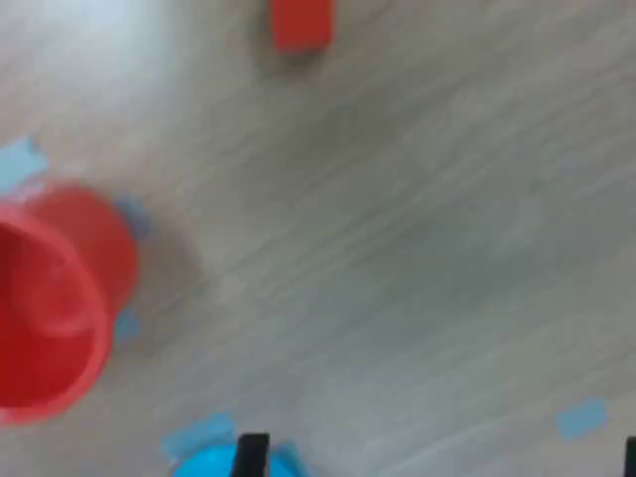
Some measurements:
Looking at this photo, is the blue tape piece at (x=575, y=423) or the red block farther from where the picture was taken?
blue tape piece
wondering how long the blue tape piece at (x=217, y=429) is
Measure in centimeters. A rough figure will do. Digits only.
4
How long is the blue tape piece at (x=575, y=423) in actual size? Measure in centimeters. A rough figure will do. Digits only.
3
